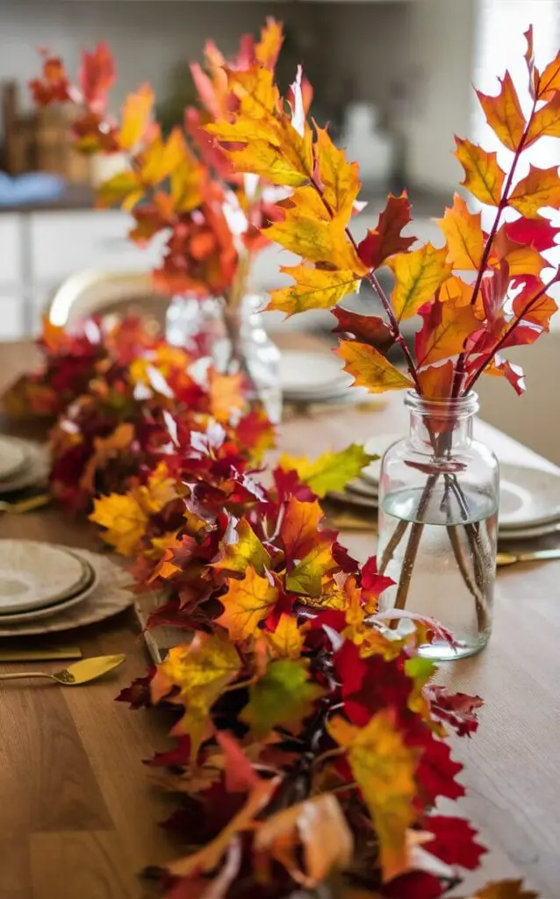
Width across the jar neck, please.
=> 0.05m
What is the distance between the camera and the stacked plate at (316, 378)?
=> 2.45m
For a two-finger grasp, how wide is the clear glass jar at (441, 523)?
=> 0.10m
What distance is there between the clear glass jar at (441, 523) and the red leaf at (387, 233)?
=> 0.26m
